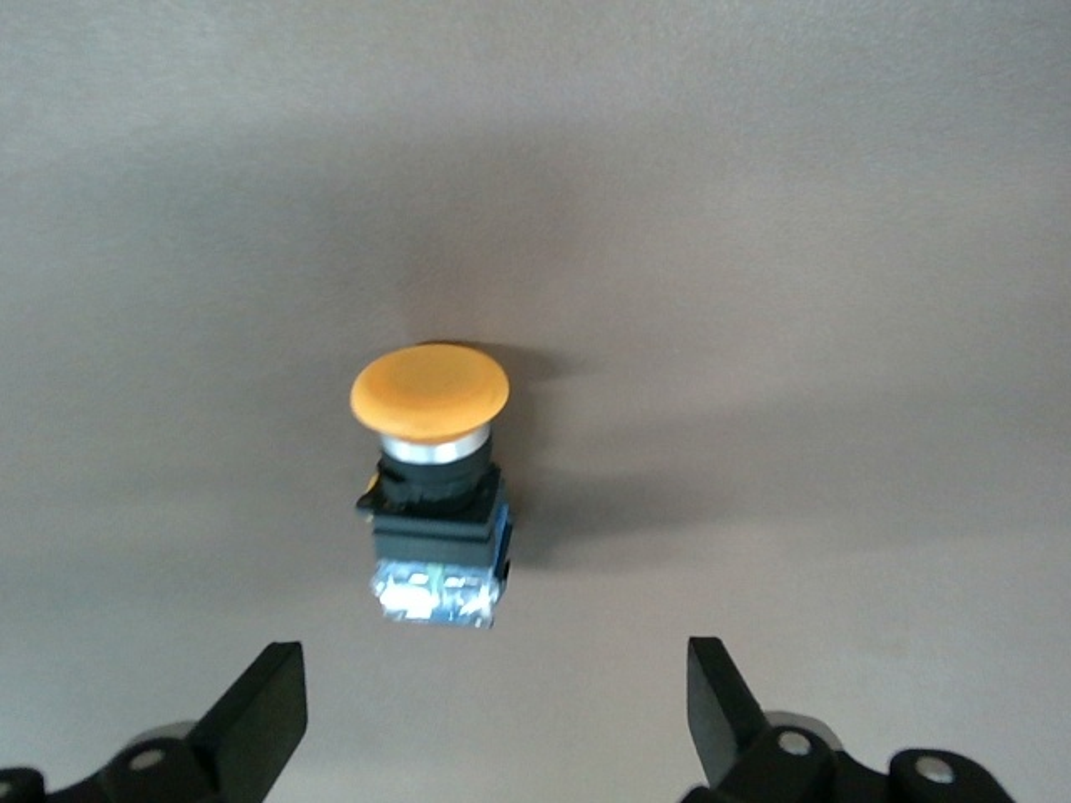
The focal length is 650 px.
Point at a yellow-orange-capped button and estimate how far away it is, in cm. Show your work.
Location: (432, 392)
Edges: (352, 393), (507, 393)
Span in the image = 507 - 352 = 155 px
True span ~ 3.9 cm
Distance from the camera = focal length * true span / span in the image = 650 * 3.9 / 155 = 16.4 cm
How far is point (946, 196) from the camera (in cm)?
14.9
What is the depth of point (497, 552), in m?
0.187
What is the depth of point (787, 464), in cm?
18.8
